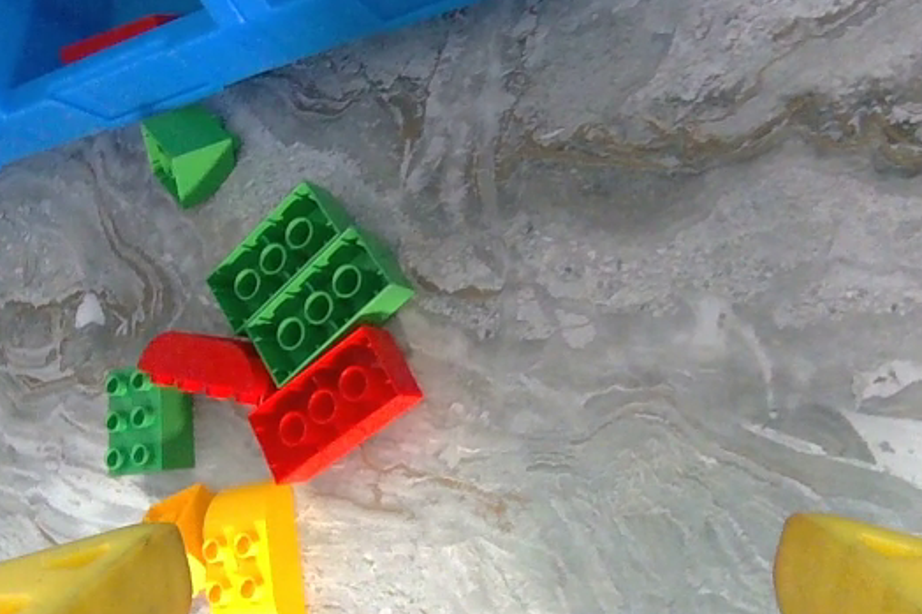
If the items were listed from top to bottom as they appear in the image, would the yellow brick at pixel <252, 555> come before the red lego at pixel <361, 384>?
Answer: No
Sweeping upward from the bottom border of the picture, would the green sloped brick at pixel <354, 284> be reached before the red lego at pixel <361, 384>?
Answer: No
